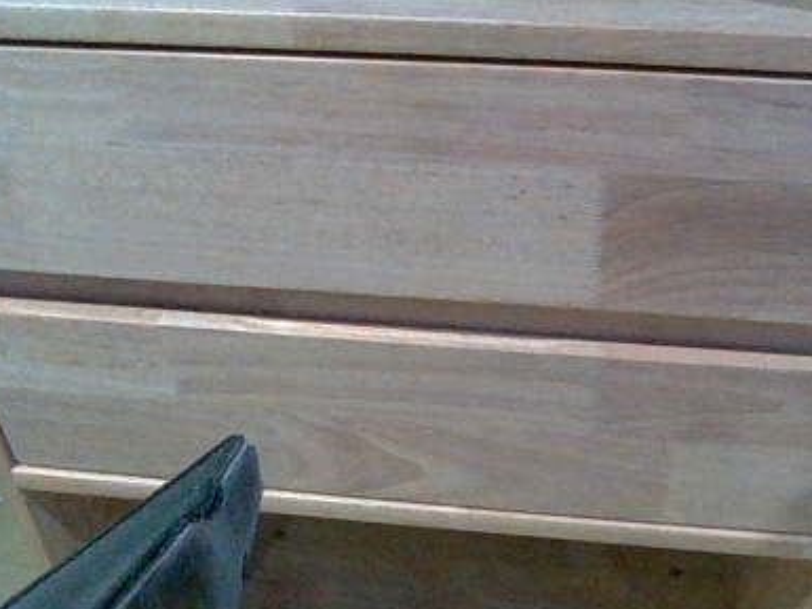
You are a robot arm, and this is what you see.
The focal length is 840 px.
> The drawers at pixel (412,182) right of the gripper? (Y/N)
N
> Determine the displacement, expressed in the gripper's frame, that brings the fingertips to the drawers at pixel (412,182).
left: 6.0 cm, down: 9.1 cm, forward: 31.6 cm
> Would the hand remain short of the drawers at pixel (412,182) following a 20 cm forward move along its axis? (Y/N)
Y
